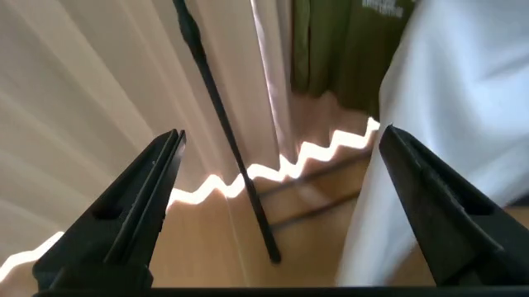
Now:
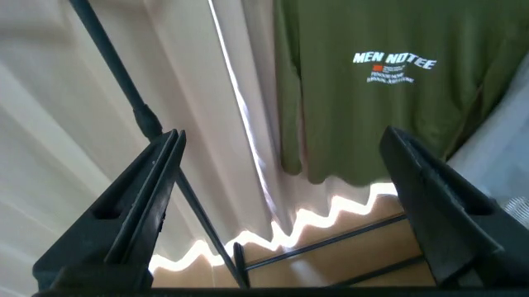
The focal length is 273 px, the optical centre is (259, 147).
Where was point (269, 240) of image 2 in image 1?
[277, 170]
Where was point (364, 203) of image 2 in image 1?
[363, 134]
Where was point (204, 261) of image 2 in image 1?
[219, 194]
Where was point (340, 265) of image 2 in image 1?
[341, 188]
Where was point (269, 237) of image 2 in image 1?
[277, 167]
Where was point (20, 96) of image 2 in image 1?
[59, 15]
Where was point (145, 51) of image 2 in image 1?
out of view
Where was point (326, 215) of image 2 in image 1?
[327, 146]
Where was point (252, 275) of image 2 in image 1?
[264, 202]
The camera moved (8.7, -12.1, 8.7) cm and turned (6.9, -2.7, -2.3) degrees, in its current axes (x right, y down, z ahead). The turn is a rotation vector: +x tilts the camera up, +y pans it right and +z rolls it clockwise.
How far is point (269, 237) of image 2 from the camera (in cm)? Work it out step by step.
In image 1: (277, 167)
Lens distortion: small
Without the rotation = (277, 167) rotated by (-6.9, 2.7, 2.3) degrees = (289, 202)
Parallax in y = 202 − 237 = -35 px
Pixels from centre = 202 − 147 = 55 px
Depth = (focal length × move down − pixels from centre × move ahead) ÷ parallax = (273 × (-12.1) − 55 × 8.7) ÷ (-35) = (-3303.3 − 478.5) ÷ (-35) = -3781.8 ÷ (-35) = 108.1 cm
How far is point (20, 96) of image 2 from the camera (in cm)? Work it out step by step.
In image 1: (59, 15)
Lens distortion: small
Without the rotation = (59, 15) rotated by (-6.9, 2.7, 2.3) degrees = (92, 50)
Parallax in x = 92 − 20 = 72 px
Pixels from centre = 92 − 259 = -167 px
Depth = (focal length × move right − pixels from centre × move ahead) ÷ parallax = (273 × 8.7 − (-167) × 8.7) ÷ 72 = (2375.1 − (-1452.9)) ÷ 72 = 3828 ÷ 72 = 53.2 cm
